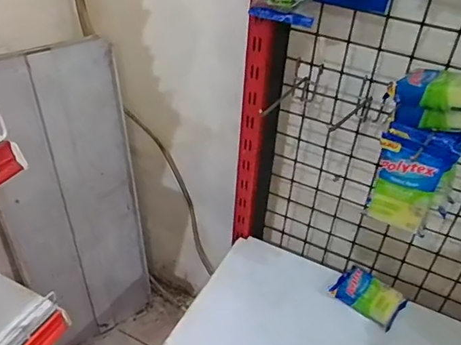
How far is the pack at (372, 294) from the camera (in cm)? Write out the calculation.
Edges: (339, 277), (396, 315)
Real span ≈ 13.2 cm
Apparent span = sqrt((396 - 339)^2 + (315 - 277)^2) = 69 px
Focal length ≈ 460 px
Depth = focal length * real span / apparent span = 460 * 13.2 / 69 = 88.0 cm
